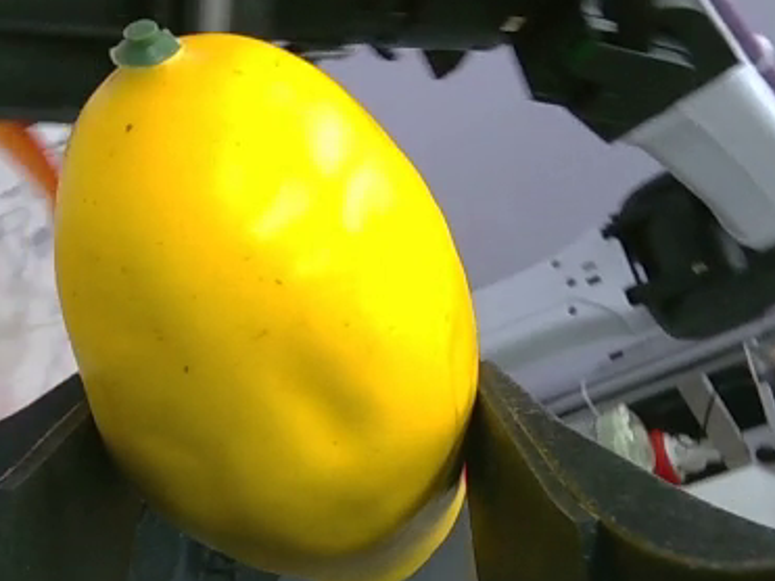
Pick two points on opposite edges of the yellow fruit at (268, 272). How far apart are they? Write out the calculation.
Physical span ≈ 6.5 cm
Opposite edges: (236, 556), (293, 56)
Span in the image = √((293 − 236)² + (556 − 56)²) = 503 px
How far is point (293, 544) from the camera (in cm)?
10.4
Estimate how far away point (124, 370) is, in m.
0.096
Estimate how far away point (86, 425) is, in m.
0.107
